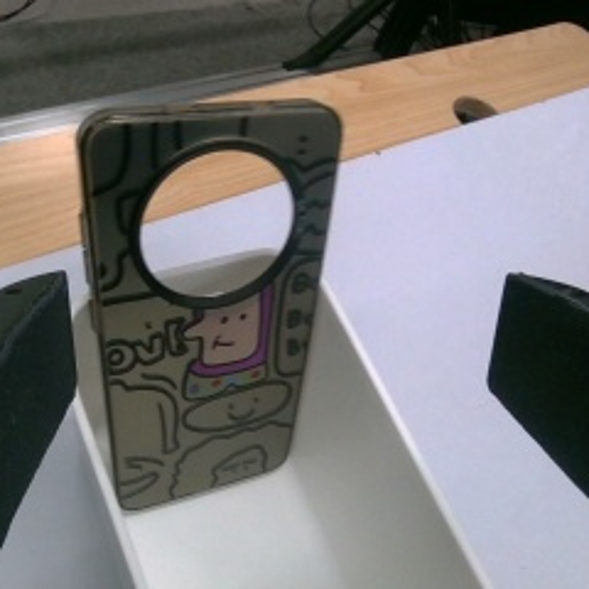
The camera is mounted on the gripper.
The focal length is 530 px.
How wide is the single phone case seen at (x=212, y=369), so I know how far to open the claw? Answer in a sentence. Side to side, the width of the single phone case seen at (x=212, y=369) is about 0.080 metres.
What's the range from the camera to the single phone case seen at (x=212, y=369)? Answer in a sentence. The distance between the lens and the single phone case seen at (x=212, y=369) is 0.194 metres.
